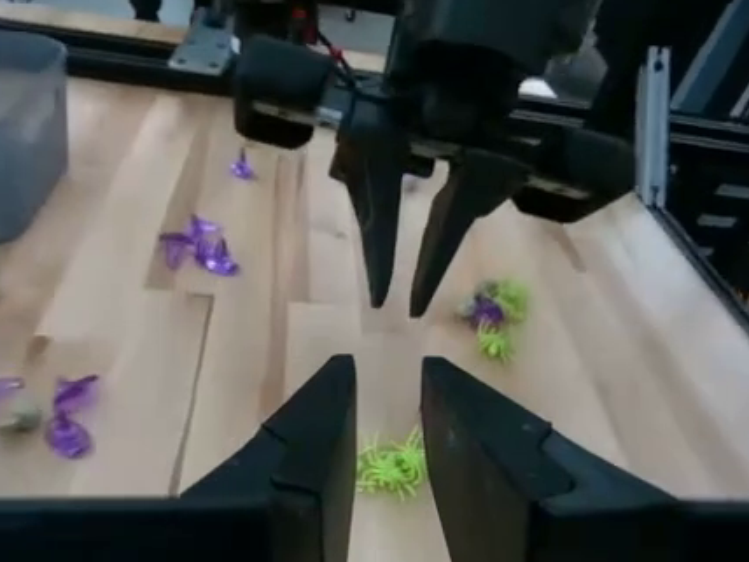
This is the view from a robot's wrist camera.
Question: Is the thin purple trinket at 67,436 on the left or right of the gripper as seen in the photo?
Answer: Left.

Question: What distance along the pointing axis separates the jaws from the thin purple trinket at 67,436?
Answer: 11.6 centimeters.

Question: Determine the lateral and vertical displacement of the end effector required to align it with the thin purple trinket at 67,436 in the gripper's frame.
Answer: 13.2 centimeters to the left / 9.6 centimeters down.

